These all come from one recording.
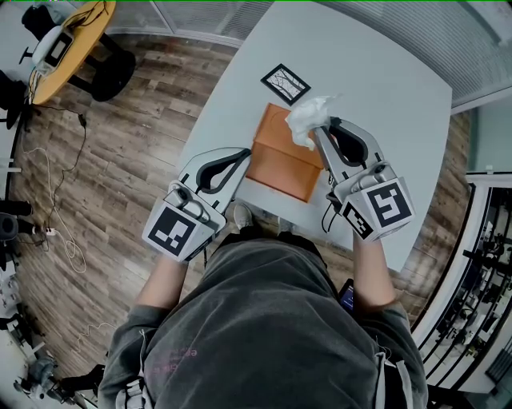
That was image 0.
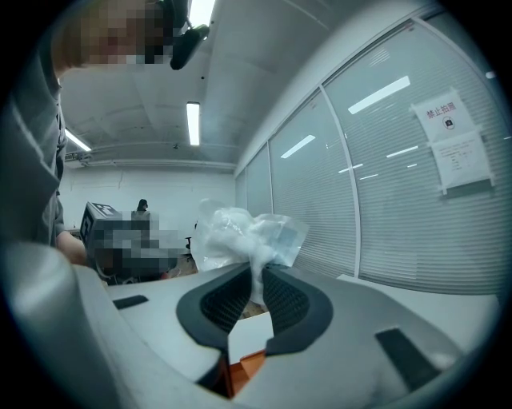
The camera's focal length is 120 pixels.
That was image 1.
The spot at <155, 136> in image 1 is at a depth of 8.8 ft.
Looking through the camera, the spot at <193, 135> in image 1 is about 6.9 ft away.
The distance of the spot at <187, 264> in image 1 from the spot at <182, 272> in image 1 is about 1.5 ft.
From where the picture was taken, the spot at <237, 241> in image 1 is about 0.3 ft away.
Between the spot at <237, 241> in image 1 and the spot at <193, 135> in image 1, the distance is 9.0 ft.
